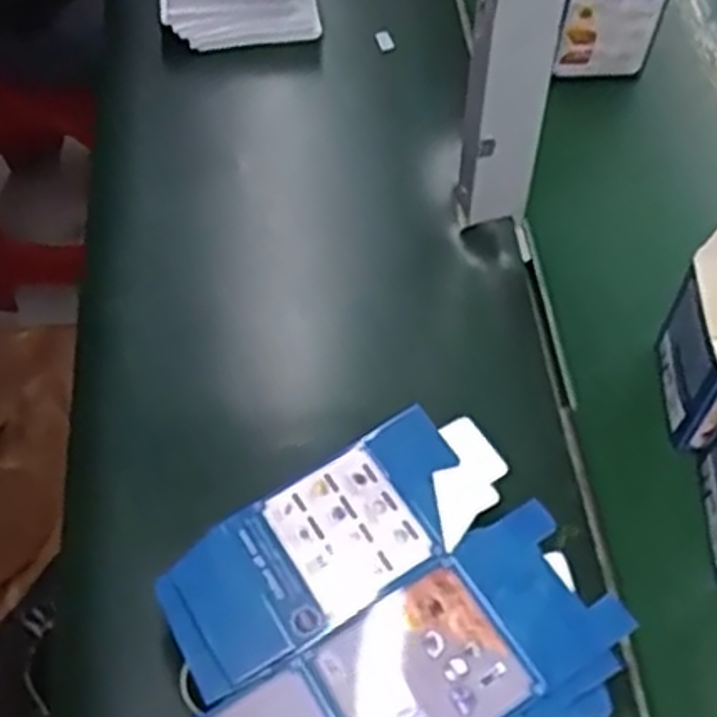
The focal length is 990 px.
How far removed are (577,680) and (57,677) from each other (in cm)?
43.4

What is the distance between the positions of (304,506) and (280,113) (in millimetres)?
366

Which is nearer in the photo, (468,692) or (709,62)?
(468,692)

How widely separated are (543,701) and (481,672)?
0.031m

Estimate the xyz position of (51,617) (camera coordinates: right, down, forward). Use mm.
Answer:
(-233, 195, 761)

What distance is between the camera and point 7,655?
75.7cm

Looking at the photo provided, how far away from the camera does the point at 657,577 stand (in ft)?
2.106

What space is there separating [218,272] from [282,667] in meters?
0.343

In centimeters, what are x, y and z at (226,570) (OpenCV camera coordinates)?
(-6.8, 10.9, 52.1)

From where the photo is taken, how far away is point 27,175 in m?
1.444

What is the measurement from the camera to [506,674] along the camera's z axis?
48.9cm

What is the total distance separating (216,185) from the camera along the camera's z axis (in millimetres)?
753

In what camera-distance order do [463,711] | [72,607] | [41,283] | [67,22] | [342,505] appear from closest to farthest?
[463,711]
[342,505]
[72,607]
[67,22]
[41,283]

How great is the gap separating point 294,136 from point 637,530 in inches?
15.14

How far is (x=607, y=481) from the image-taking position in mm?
658

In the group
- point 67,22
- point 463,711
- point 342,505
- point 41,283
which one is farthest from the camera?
point 41,283

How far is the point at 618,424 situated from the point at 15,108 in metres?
0.936

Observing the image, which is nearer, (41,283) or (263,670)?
(263,670)

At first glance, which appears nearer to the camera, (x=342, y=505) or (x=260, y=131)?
(x=342, y=505)

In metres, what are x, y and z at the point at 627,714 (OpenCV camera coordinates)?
(0.138, 0.183, 0.536)

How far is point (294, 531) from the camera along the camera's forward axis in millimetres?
529

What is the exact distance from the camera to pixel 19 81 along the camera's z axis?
3.854ft

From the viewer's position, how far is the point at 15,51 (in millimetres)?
1096
